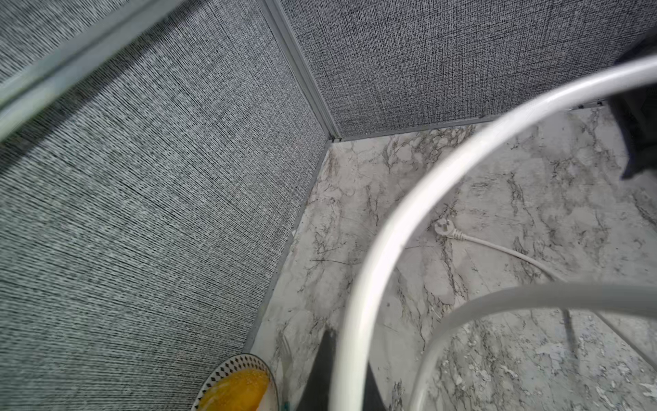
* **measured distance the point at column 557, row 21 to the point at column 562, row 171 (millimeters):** 276
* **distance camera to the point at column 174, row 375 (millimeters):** 411
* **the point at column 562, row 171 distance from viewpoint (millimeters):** 436
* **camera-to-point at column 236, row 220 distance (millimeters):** 515
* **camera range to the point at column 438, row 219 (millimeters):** 481
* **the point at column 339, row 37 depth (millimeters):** 578
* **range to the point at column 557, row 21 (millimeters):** 446
